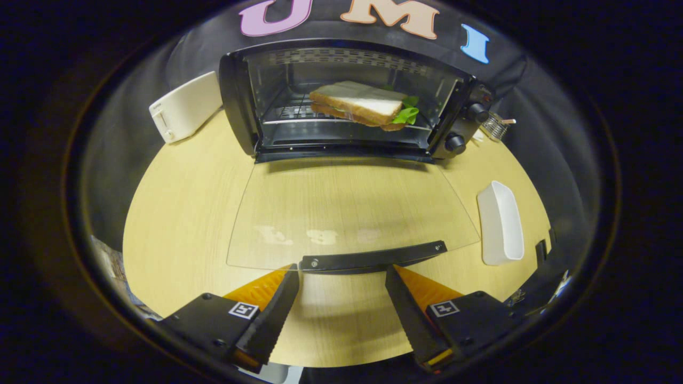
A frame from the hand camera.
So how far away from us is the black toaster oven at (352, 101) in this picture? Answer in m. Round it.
0.17 m
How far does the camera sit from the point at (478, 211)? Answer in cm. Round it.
22 cm
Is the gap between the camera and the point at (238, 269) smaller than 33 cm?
Yes
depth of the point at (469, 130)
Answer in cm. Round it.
19 cm
